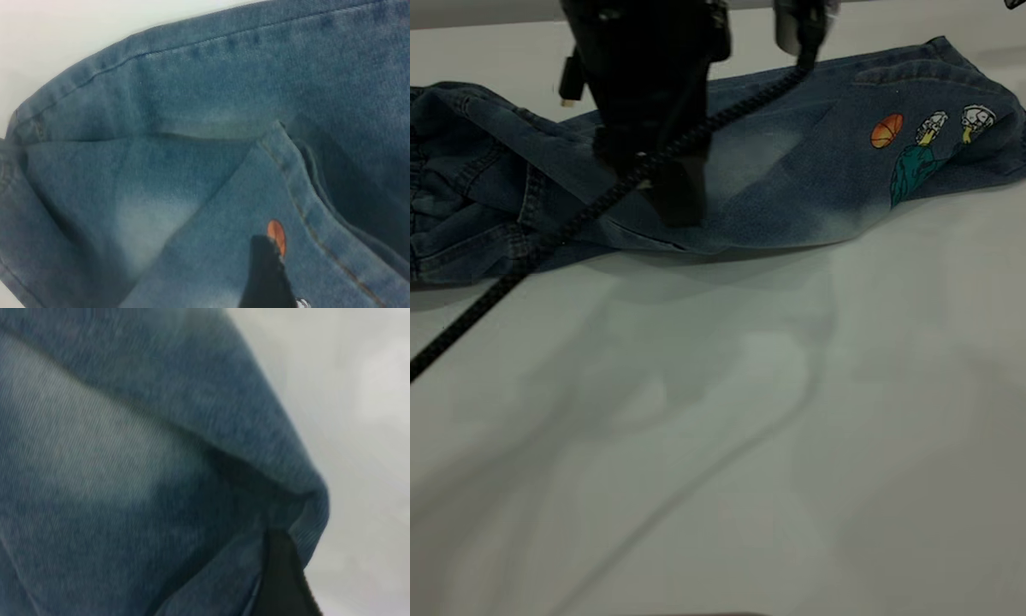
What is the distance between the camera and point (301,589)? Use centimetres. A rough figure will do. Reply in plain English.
The distance from the camera to point (301,589) is 9 cm.
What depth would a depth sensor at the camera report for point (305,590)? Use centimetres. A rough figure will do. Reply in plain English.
Seen from the camera, point (305,590) lies at a depth of 9 cm.
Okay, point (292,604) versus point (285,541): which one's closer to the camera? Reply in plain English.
Looking at point (292,604) and point (285,541), what sits nearer the lens is point (292,604).
